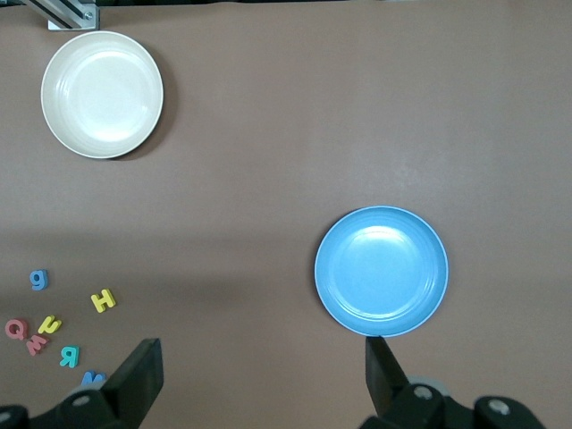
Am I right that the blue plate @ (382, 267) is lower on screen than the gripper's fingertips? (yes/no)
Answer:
no
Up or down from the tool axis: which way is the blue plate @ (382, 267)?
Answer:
down
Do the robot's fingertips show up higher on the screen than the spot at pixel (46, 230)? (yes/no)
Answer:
no
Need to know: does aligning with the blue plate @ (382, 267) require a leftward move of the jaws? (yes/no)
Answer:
no
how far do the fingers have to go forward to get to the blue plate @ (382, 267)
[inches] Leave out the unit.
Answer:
14.2
